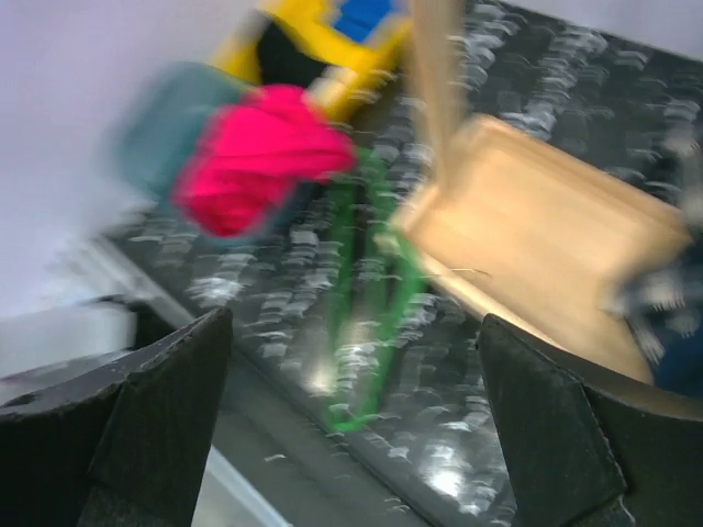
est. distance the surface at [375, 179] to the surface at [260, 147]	18.8 centimeters
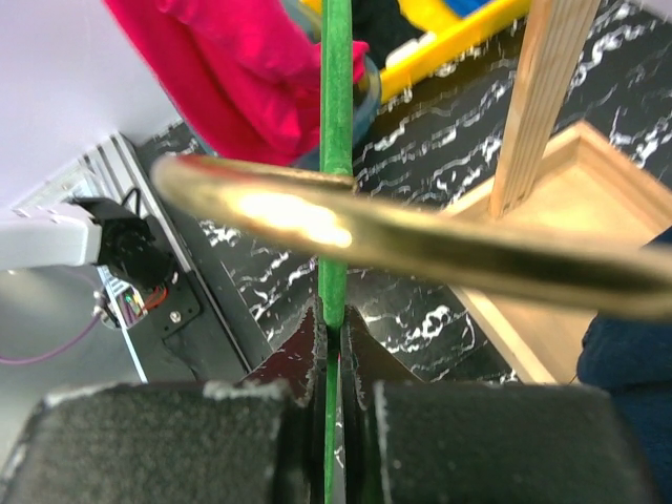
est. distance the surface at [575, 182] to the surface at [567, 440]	55.3 centimeters
